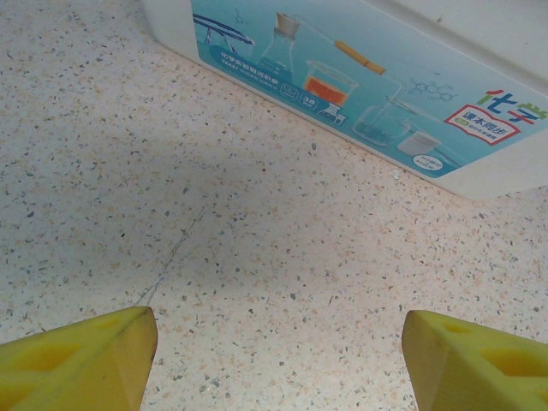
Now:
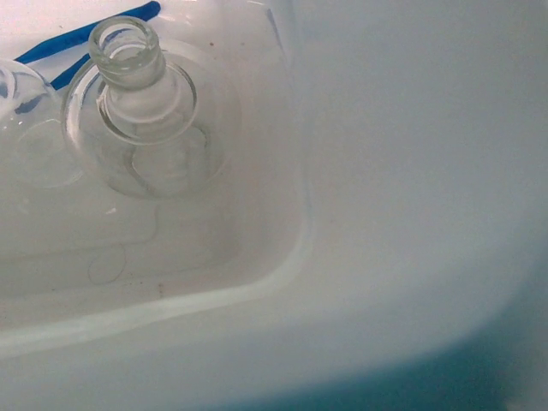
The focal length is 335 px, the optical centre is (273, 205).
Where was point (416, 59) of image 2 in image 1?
out of view
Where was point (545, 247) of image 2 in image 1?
out of view
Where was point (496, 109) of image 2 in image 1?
out of view
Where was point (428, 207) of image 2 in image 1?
out of view
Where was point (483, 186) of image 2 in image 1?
out of view
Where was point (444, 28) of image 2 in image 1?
out of view
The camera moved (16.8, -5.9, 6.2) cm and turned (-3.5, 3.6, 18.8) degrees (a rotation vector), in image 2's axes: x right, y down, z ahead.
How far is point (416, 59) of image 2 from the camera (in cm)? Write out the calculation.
In image 1: out of view, so can't triangulate
Estimated depth ≈ 23.9 cm
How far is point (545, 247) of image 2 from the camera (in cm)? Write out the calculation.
In image 1: out of view, so can't triangulate
Estimated depth ≈ 21.5 cm
